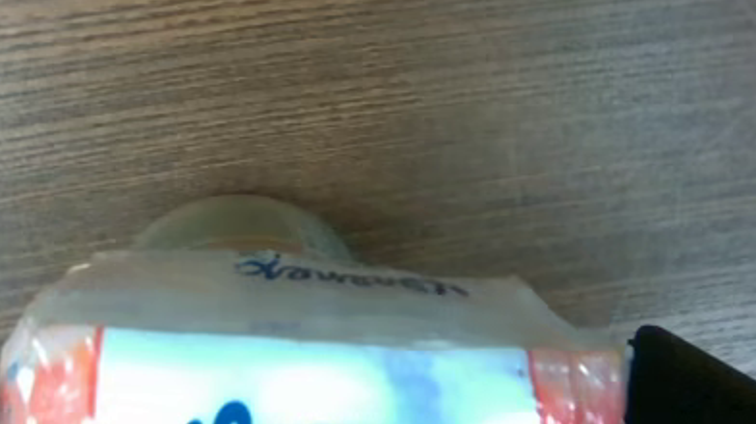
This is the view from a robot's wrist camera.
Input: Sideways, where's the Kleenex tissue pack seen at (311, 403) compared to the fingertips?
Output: 0.2 centimeters right
